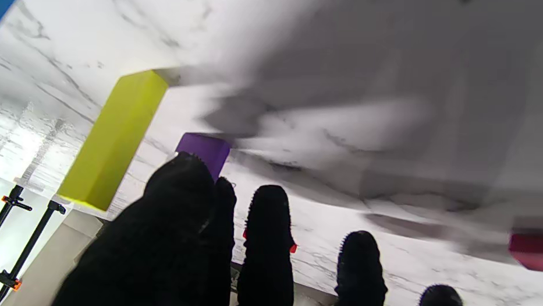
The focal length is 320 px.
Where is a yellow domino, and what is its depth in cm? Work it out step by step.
Location: (89, 186)
Opposite edges: (80, 203), (147, 71)
Apparent size = √((147 − 80)² + (203 − 71)²) = 148 px
True size ≈ 4.3 cm
Depth = focal length × true size / apparent size = 320 × 4.3 / 148 = 9.3 cm
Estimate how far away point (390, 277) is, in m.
0.248
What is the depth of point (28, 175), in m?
0.513
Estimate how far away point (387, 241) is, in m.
0.164
